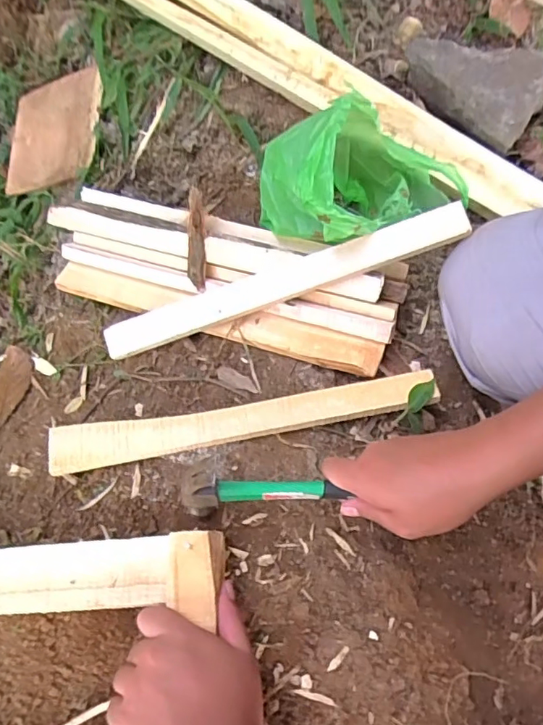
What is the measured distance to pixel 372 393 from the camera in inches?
20.90

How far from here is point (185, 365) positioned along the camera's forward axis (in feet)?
1.917

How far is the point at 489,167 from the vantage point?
0.628 m

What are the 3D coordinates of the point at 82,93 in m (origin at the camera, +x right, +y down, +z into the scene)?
(-0.294, -0.416, 0.846)

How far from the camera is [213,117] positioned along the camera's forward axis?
29.33 inches

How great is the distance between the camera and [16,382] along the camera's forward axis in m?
0.643

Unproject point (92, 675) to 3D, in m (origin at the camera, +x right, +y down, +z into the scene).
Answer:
(-0.156, 0.272, 0.450)

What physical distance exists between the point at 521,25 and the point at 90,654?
0.882 metres

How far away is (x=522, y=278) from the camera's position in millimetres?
456

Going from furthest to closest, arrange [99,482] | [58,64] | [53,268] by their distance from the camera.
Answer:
[58,64] → [53,268] → [99,482]

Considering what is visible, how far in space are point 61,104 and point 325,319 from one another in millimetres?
610

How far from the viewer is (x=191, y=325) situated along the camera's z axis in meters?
0.576

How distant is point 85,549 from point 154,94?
0.649 meters

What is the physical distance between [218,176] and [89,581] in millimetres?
519

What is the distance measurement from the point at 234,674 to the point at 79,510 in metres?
0.230

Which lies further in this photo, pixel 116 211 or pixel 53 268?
pixel 53 268

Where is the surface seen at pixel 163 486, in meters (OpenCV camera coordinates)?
(-0.106, 0.121, 0.513)

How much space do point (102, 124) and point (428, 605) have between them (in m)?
0.774

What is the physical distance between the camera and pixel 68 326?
0.667 meters

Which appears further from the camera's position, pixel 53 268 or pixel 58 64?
pixel 58 64

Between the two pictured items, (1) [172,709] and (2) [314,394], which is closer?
(1) [172,709]

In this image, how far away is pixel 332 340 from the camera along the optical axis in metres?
0.565

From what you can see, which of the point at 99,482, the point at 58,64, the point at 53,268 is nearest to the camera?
the point at 99,482
